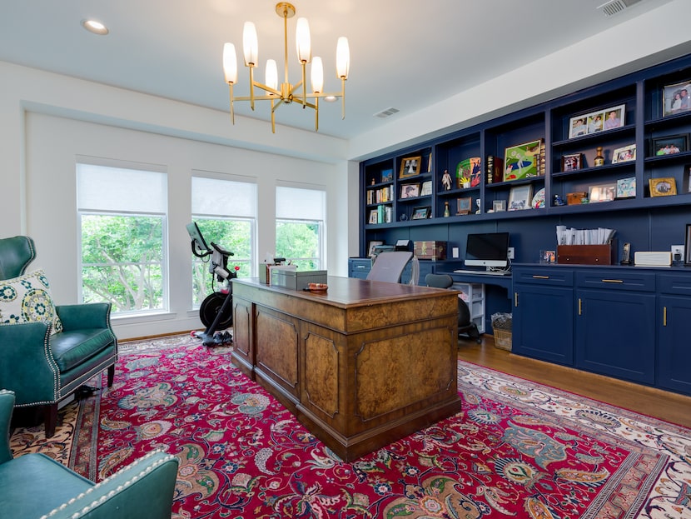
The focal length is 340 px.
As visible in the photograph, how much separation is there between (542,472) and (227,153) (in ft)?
17.7

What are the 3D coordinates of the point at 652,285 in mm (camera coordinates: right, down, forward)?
(2620, 220, 2889)

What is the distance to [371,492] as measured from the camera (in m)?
1.68

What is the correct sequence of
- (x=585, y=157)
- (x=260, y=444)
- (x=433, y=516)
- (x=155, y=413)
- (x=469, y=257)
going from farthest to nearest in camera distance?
(x=469, y=257) > (x=585, y=157) > (x=155, y=413) > (x=260, y=444) > (x=433, y=516)

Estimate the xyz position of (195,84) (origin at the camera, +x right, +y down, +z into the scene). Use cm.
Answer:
(-183, -213, 412)

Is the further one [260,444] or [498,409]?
[498,409]

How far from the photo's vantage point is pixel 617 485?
5.72 ft

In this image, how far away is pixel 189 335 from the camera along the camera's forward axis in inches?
191

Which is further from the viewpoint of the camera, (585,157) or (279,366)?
(585,157)

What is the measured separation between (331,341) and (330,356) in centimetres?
9

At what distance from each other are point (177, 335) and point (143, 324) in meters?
0.47

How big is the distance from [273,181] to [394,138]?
2146 millimetres

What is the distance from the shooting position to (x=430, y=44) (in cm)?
333

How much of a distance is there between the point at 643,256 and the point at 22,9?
18.9ft

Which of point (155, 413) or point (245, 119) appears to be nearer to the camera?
point (155, 413)

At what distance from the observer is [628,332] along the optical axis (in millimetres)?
3029

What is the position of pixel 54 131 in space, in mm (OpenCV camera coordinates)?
(-3548, -1563, 4125)

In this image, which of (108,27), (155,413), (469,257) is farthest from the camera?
(469,257)

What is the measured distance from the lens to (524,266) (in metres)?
3.77

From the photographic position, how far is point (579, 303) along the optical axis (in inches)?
131

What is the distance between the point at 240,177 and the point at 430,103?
10.2ft

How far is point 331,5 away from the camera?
2760 millimetres

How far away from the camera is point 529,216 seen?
4.04 metres
